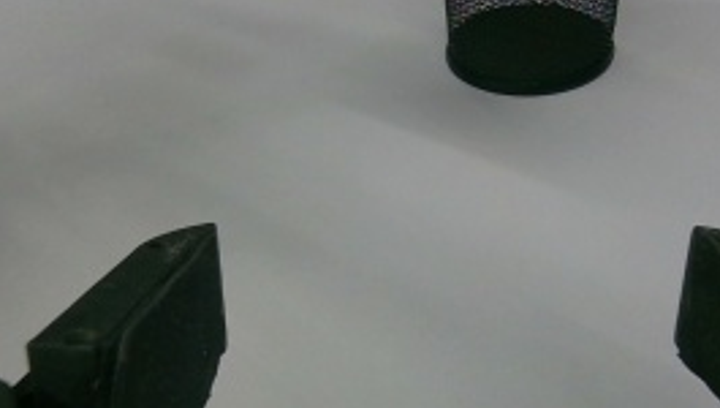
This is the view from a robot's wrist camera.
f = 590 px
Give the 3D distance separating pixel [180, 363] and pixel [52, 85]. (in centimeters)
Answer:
Around 32.2 cm.
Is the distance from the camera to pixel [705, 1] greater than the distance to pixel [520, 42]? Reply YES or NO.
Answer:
YES.
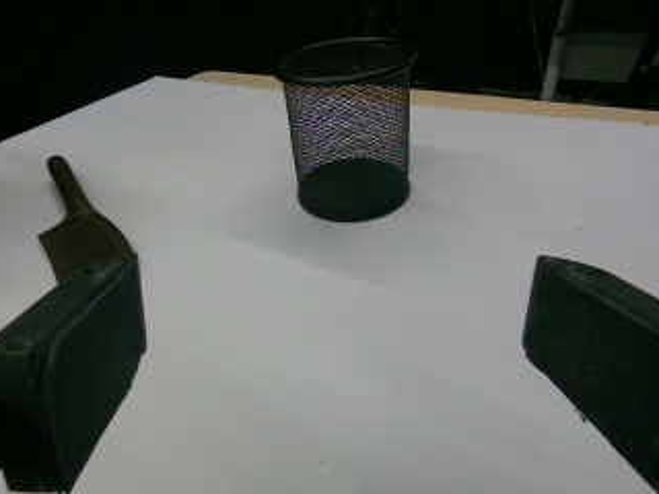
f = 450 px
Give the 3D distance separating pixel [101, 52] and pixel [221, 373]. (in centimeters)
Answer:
Around 141.5 cm.
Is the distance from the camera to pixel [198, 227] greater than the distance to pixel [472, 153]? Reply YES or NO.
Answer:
NO.
